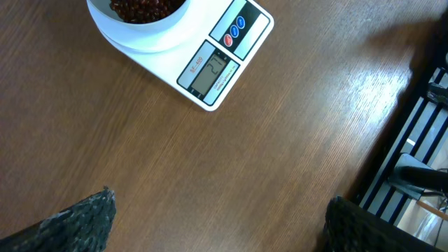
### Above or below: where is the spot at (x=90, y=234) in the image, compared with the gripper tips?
Below

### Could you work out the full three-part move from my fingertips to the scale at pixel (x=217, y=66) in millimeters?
Left: 9 millimetres, up: 12 millimetres and forward: 227 millimetres

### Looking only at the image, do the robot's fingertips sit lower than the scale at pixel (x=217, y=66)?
Yes

